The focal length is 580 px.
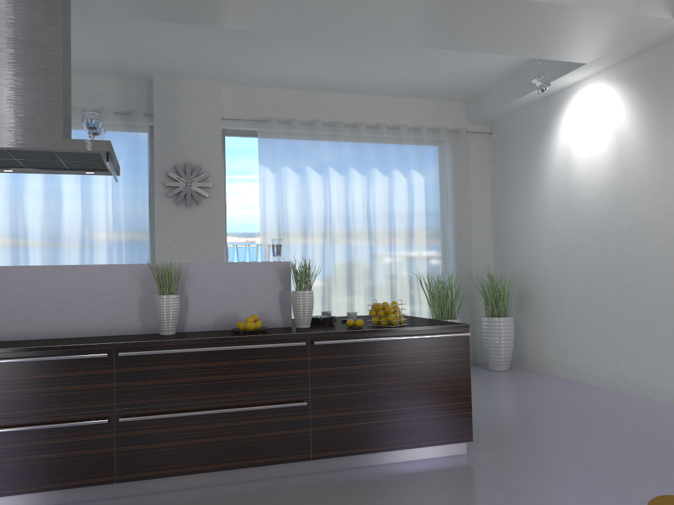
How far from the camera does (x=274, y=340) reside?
3.46 meters

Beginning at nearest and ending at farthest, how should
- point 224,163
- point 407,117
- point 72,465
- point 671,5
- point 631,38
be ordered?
point 72,465 → point 671,5 → point 631,38 → point 224,163 → point 407,117

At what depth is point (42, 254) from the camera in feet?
20.3

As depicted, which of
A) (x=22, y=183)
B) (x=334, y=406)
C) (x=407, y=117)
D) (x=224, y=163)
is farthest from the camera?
(x=407, y=117)

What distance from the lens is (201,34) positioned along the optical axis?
5.49 metres

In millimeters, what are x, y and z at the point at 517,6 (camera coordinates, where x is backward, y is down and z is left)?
(-4424, -1863, -1369)

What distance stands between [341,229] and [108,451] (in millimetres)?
4423

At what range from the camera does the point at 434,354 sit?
375 centimetres

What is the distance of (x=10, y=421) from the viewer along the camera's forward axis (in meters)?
3.04

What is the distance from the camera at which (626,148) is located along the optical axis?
5.60 meters

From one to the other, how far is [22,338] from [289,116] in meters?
4.46

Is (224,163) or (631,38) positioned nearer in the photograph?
(631,38)

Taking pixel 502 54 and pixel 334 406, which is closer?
pixel 334 406

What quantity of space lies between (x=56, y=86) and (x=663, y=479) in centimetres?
432

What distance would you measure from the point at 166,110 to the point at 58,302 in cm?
360

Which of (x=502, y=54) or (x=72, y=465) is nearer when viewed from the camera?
(x=72, y=465)

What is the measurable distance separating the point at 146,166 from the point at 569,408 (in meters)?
5.01

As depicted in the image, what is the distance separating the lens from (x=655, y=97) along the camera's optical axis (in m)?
5.26

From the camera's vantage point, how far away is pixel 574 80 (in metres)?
6.16

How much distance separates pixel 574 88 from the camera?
6.28 m

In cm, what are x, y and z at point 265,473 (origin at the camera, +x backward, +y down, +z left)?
(-347, 132, 42)

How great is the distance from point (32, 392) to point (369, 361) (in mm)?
1890

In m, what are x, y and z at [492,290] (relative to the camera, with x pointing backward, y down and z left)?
(-7.24, 0.48, -1.92)
